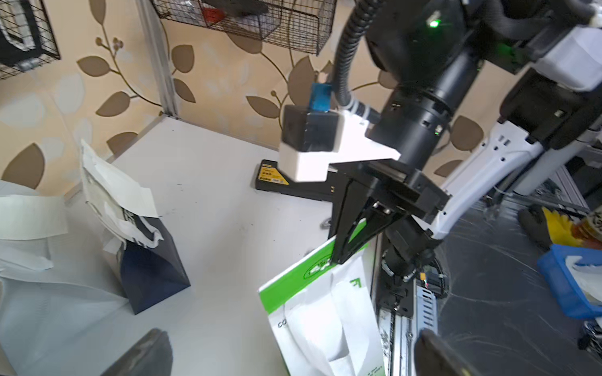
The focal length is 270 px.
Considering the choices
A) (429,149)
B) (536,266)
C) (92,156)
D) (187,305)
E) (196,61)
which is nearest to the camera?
(429,149)

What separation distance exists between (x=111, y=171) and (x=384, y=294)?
0.521 metres

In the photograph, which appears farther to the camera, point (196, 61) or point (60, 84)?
point (196, 61)

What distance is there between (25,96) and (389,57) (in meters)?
0.670

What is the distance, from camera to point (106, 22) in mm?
619

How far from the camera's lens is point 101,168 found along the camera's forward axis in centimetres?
37.2

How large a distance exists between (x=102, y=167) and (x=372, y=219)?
1.233 feet

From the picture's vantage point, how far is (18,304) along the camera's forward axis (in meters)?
0.332

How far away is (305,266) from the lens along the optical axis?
0.820 feet

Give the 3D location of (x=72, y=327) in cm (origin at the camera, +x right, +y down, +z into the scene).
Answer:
(-37.5, 21.5, 42.6)

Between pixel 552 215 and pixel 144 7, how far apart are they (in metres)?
1.153

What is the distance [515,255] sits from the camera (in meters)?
0.648

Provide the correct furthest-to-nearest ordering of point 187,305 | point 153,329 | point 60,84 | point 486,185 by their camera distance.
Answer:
1. point 60,84
2. point 187,305
3. point 486,185
4. point 153,329

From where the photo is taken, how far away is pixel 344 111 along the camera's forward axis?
0.192 meters

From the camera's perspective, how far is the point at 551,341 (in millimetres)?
523

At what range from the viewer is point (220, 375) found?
0.420 m

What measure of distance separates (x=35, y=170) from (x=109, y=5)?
385 millimetres

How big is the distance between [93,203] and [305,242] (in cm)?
40.1

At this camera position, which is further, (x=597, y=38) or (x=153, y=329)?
(x=597, y=38)

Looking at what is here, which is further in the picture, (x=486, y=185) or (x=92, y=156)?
(x=486, y=185)

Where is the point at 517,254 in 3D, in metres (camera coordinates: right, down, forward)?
(0.508, 0.147, 0.649)

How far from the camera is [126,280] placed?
40.6 centimetres

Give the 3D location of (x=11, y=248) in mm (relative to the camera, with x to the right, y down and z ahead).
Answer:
(-369, 72, 328)
